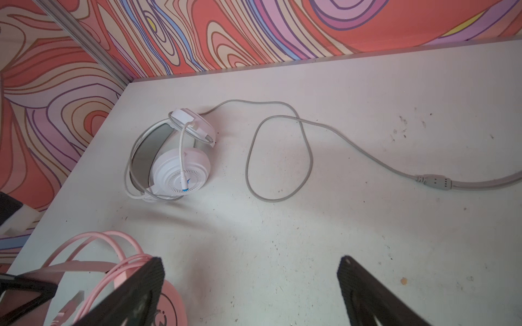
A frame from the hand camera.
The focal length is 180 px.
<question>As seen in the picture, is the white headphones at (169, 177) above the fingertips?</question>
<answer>Yes</answer>
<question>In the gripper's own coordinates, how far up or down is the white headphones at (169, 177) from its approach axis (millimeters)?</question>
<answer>Down by 66 mm</answer>
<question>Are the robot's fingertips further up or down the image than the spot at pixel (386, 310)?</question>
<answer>Up</answer>
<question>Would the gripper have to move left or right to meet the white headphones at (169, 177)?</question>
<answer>Left</answer>
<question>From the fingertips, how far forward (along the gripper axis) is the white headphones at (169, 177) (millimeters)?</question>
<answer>194 mm</answer>
